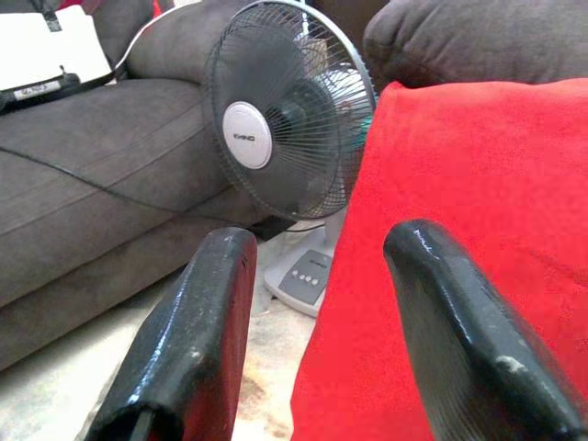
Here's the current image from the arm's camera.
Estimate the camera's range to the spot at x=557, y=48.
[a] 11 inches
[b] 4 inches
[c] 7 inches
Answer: [a] 11 inches
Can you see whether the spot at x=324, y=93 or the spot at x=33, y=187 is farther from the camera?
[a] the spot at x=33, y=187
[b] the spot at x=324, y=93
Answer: [a] the spot at x=33, y=187
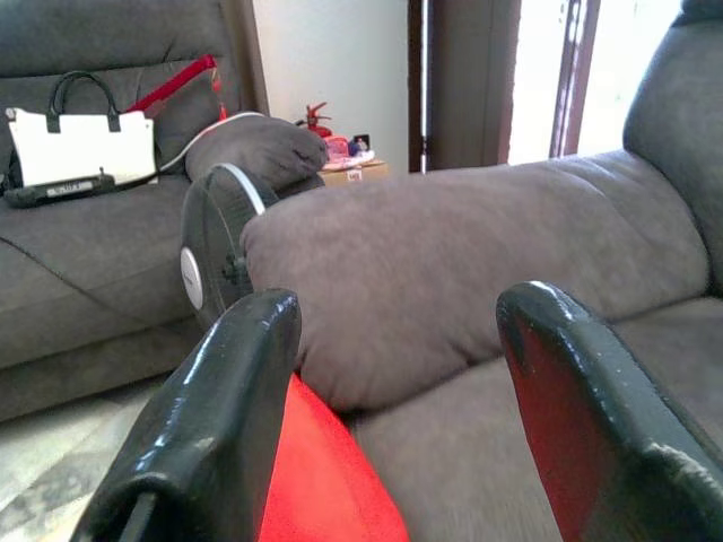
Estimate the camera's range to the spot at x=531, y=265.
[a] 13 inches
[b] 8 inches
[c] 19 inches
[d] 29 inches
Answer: [c] 19 inches
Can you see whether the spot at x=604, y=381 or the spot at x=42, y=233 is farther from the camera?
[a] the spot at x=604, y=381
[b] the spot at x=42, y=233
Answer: [b] the spot at x=42, y=233
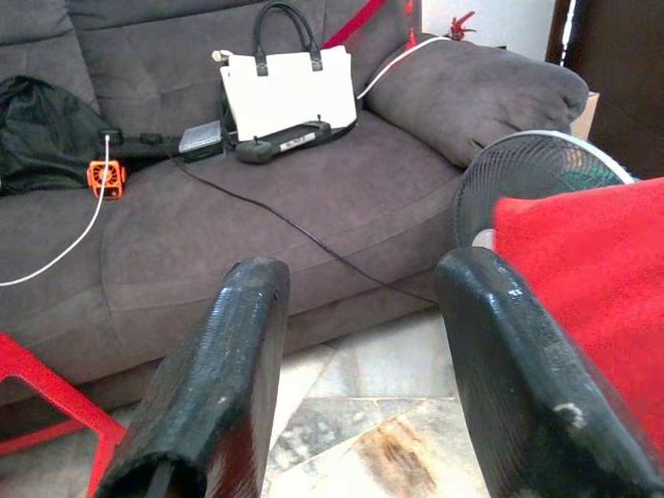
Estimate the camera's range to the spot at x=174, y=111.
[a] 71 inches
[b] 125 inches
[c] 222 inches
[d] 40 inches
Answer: [d] 40 inches
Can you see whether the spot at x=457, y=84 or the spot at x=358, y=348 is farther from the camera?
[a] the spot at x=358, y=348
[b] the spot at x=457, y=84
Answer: [a] the spot at x=358, y=348
